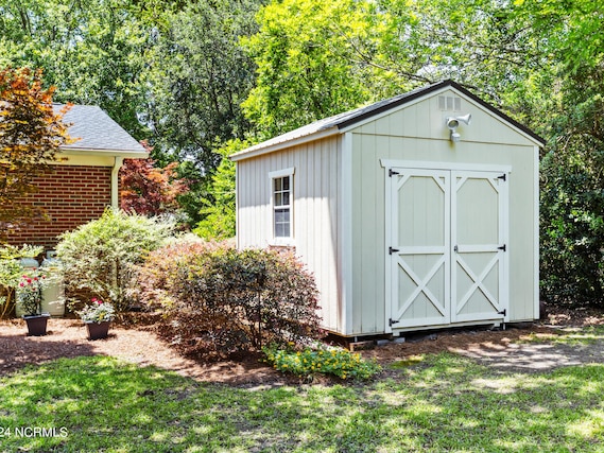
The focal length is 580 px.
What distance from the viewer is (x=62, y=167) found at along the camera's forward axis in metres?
9.67

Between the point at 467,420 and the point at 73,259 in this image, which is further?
the point at 73,259

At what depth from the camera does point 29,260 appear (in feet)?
29.1

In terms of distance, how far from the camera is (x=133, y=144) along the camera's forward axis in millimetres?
10022

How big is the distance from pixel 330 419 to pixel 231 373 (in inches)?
65.7

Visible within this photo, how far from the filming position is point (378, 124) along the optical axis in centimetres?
703

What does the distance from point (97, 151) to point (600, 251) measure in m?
8.46

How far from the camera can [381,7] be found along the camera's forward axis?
15.6m

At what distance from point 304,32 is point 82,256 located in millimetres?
9513

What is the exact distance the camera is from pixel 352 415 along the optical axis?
4.37m

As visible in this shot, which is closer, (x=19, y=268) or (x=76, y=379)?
(x=76, y=379)

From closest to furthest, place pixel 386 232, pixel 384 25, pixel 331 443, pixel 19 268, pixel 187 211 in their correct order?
pixel 331 443
pixel 386 232
pixel 19 268
pixel 384 25
pixel 187 211

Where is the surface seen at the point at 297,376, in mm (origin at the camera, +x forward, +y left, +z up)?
(5462, 40, -1420)

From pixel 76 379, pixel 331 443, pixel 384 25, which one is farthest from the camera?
pixel 384 25

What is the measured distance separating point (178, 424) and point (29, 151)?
145 inches

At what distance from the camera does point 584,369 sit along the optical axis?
576cm

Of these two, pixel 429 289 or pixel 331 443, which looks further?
pixel 429 289

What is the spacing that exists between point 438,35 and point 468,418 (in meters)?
11.9

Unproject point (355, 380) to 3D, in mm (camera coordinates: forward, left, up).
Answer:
(5406, -499, -1447)

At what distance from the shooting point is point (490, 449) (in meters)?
3.73

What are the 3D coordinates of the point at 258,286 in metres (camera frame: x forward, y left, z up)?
(6.25, 0.47, -0.66)

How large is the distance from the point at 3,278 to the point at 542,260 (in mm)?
8835

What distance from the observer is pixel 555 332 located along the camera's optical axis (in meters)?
7.97
